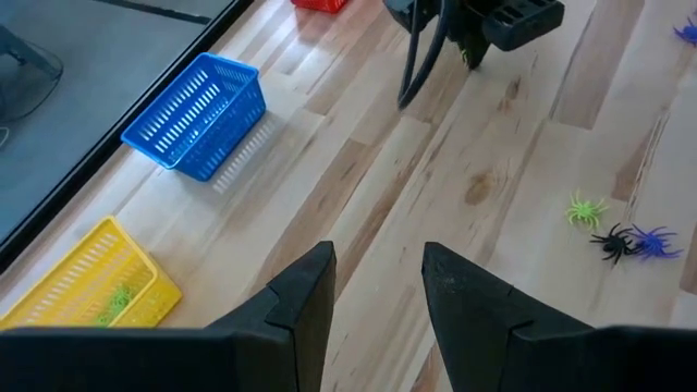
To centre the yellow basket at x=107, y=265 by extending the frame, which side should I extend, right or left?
left
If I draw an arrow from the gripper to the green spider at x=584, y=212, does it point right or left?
right
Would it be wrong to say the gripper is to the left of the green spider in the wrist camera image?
no
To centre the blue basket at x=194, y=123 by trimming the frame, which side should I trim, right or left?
right
